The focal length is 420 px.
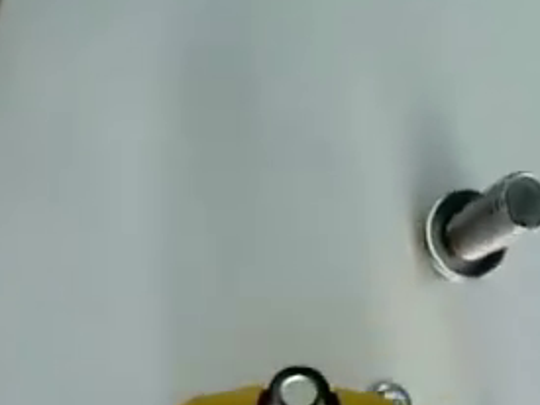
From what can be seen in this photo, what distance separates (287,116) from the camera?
0.608 feet

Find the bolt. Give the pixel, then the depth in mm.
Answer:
(487, 225), 111 mm

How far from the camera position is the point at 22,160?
196 mm

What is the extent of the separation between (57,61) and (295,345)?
0.201 metres

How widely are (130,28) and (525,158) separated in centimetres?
21.7

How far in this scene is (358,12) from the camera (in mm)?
199

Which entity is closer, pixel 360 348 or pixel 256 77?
pixel 360 348

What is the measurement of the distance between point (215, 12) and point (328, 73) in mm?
73

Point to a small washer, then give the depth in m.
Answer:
(301, 394), 0.123 m

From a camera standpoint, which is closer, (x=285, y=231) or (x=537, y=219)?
(x=537, y=219)

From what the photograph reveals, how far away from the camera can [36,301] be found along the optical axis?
17.4 cm

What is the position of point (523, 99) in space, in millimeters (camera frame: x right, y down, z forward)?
(126, -52, 177)

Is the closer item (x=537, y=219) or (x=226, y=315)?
(x=537, y=219)

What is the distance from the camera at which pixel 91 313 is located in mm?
169

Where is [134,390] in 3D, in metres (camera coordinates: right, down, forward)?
(-0.058, 0.080, 0.158)

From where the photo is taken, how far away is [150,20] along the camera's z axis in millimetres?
212

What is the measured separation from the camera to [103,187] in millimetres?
186

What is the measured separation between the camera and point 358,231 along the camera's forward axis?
0.550 ft

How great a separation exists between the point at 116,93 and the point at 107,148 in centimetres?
3.1
